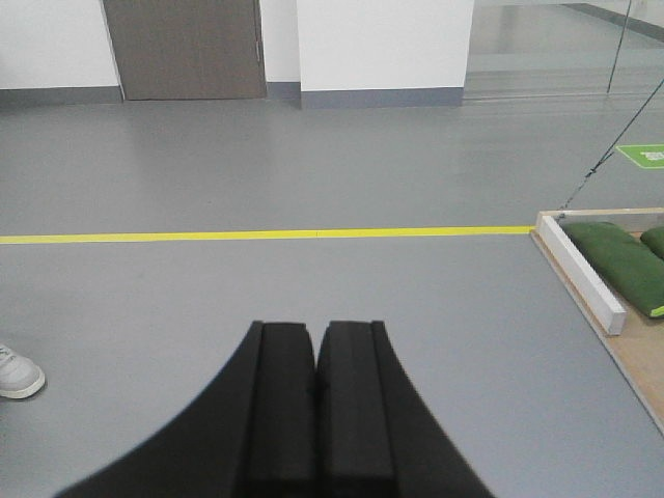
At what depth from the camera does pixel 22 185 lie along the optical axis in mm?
2282

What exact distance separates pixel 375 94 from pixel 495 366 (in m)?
2.060

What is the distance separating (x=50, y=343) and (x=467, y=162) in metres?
1.785

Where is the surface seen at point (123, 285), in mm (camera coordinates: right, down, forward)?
(-609, 189, 1615)

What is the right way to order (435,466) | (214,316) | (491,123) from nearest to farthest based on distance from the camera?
(435,466), (214,316), (491,123)

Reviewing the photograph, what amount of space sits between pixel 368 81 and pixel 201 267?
5.719 ft

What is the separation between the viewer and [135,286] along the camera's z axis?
5.272ft

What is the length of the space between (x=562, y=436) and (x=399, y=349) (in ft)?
1.304

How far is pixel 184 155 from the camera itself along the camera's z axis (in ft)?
8.260

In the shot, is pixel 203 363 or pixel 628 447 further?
pixel 203 363

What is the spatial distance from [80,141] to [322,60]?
1.378 meters

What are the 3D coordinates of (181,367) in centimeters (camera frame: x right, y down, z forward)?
(-34.9, 36.0, 130.7)

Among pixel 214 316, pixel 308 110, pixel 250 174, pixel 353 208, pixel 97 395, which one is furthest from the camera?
pixel 308 110

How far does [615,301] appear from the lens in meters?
1.328

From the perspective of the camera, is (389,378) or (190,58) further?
(190,58)

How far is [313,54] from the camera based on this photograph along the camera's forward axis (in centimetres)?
290.2

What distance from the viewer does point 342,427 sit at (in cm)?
9.4

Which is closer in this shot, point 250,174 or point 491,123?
point 250,174

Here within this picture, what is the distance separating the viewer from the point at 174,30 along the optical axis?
3083mm

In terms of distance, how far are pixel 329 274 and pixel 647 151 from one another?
171.8 cm

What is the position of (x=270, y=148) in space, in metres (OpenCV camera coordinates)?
(-0.240, -0.381, 2.544)

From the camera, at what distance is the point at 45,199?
2.161 metres

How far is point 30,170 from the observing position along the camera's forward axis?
241.7 cm
